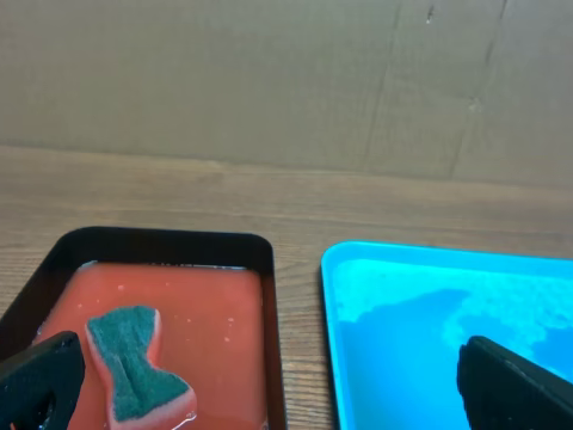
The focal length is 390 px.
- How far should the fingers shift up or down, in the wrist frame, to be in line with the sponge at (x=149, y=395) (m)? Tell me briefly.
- Should be 0.122 meters down.
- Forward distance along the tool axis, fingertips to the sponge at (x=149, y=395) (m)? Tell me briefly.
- The sponge at (x=149, y=395): 0.086 meters.
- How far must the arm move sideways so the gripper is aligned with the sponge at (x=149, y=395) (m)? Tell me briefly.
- About 0.071 meters to the left.
